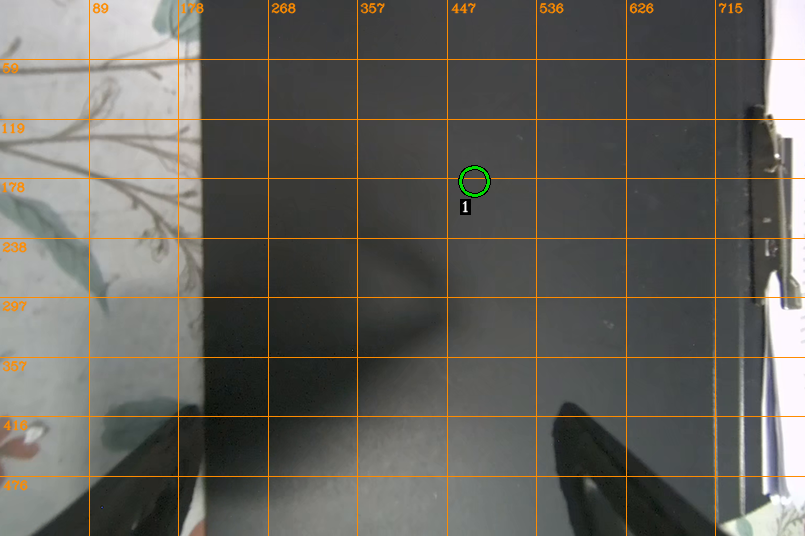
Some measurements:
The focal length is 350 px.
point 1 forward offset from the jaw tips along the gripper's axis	0.052 m.
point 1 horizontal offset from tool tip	Right 0.034 m.
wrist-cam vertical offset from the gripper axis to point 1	Up 0.046 m.
